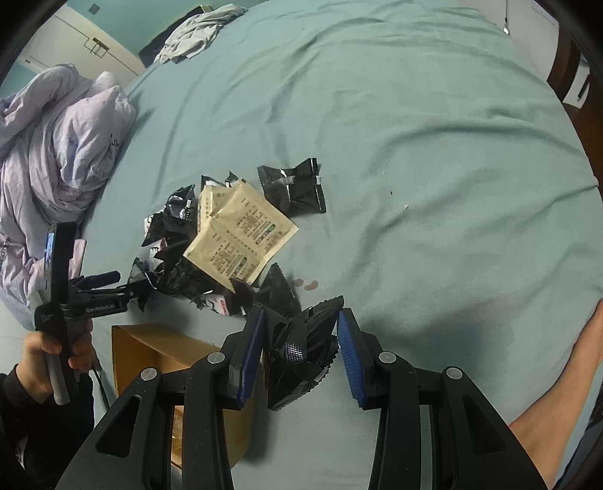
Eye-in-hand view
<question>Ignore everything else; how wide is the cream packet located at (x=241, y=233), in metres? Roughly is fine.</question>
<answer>About 0.09 m.</answer>
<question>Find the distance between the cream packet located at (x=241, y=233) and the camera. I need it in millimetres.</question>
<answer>About 217 mm.</answer>
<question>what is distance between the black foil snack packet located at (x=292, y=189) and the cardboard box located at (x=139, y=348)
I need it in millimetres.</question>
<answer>About 274 mm.</answer>
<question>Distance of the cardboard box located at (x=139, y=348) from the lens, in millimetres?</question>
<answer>About 235 mm.</answer>
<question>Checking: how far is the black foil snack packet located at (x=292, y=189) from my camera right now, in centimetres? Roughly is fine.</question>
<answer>About 21 cm.</answer>
